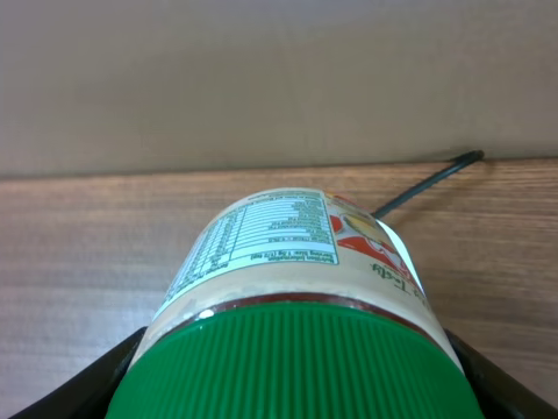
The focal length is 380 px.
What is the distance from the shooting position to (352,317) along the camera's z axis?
0.210 feet

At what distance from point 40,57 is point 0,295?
18.8cm

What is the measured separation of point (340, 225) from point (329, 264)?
0.058 ft

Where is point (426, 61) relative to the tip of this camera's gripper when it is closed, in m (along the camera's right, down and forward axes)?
(0.068, -0.107, 0.086)

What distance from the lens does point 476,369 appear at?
0.229ft

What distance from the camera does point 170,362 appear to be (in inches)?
2.46

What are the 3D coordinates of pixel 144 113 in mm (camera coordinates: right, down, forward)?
(-88, -63, 251)

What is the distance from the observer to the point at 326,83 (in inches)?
8.04

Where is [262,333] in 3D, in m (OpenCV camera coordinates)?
(-0.003, 0.020, 0.061)

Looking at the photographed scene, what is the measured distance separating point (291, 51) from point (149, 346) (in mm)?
160

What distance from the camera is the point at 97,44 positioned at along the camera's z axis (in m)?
0.20

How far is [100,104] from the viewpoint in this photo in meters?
0.25

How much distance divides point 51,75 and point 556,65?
0.903 feet

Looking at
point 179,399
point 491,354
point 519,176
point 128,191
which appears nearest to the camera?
point 179,399

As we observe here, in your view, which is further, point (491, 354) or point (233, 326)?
point (491, 354)

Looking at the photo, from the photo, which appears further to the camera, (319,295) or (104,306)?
(104,306)

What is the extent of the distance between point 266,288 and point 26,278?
301 millimetres

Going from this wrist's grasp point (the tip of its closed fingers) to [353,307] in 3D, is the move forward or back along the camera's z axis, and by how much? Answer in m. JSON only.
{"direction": "back", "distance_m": 0.029}

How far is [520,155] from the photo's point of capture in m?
0.23

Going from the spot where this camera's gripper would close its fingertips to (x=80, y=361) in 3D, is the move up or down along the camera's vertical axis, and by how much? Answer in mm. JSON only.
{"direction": "down", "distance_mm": 65}

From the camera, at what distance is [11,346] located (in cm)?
27.2

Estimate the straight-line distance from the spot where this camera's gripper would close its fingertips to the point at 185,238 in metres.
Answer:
0.20

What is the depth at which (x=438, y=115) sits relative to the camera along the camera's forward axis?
8.36 inches

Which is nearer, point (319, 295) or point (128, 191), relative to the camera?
point (319, 295)

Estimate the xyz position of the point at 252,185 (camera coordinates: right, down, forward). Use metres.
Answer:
(-0.019, -0.018, 0.281)

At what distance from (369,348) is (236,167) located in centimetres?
24.4

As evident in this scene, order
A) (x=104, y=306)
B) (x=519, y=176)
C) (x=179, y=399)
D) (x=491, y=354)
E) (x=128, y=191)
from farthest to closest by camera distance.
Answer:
(x=128, y=191) → (x=104, y=306) → (x=519, y=176) → (x=491, y=354) → (x=179, y=399)
